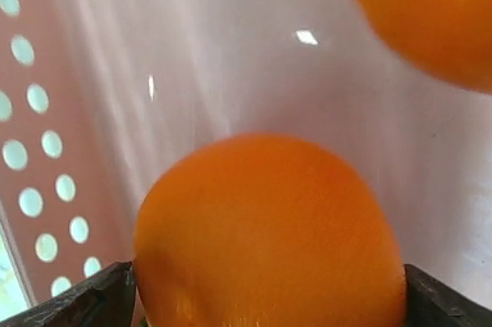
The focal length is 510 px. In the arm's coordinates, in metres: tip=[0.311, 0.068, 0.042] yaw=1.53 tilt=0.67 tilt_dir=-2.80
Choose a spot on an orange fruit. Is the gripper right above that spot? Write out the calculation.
Orange fruit: pixel (269, 267)
Spot straight below the gripper: (263, 276)
Offset right in the picture ≈ 0.010 m
Offset up in the picture ≈ 0.014 m
Picture right, in the arm's axes = (cos(yaw), sin(yaw)) = (cos(1.53), sin(1.53)) = (0.041, 0.999)
Picture up, in the arm's axes = (-sin(yaw), cos(yaw)) = (-0.999, 0.041)
Move = offset right · picture right + offset up · picture up = 0.010 · (0.041, 0.999) + 0.014 · (-0.999, 0.041) = (-0.014, 0.011) m
Goal = tip + move = (0.311, 0.068) + (-0.014, 0.011) = (0.297, 0.079) m
Length of the move = √((-0.014)² + 0.011²) = 0.018 m
Lined up (within 0.02 m)? 0.018 < 0.02, so yes
